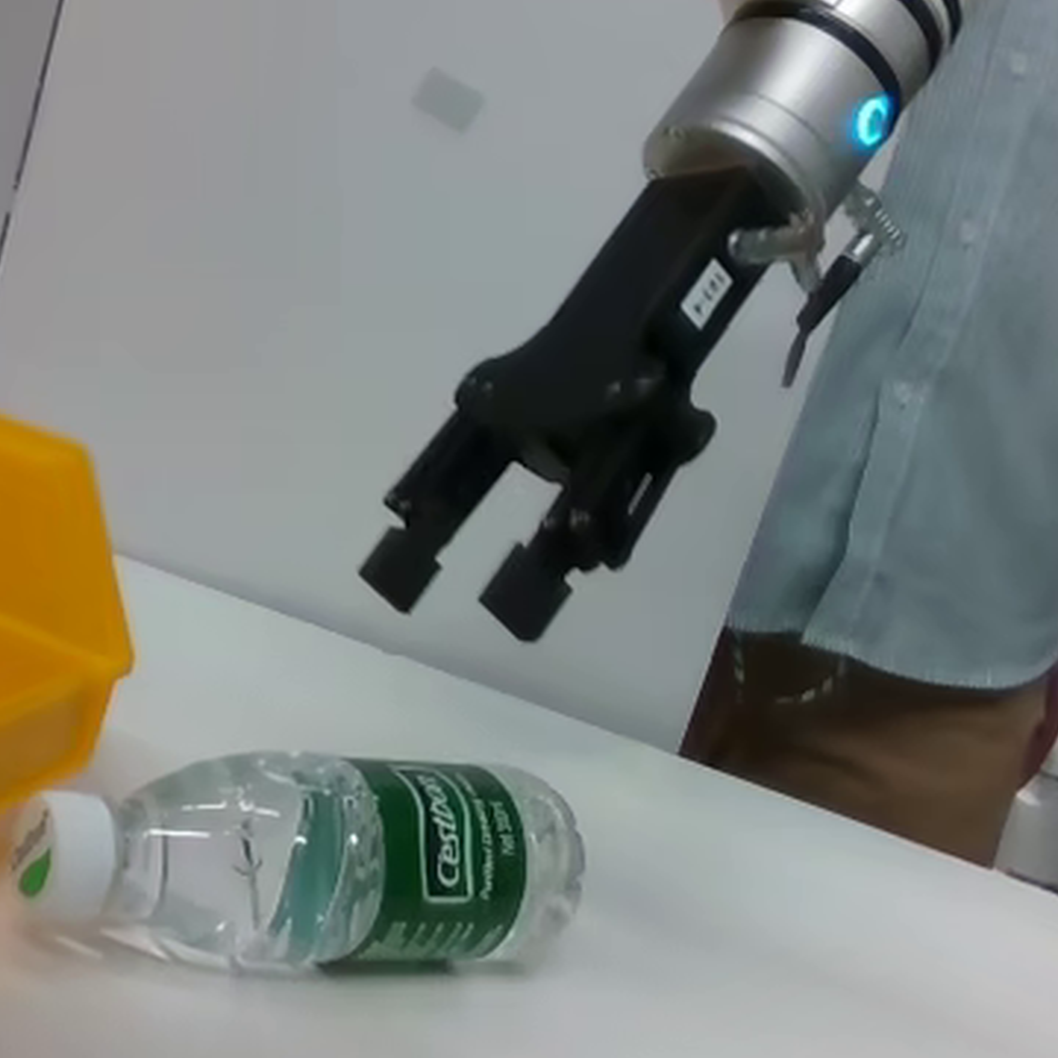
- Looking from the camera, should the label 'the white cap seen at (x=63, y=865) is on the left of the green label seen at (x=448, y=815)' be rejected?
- No
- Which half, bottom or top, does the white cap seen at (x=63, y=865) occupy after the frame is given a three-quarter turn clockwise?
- Bottom
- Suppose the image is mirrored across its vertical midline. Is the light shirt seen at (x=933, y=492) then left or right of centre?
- Left
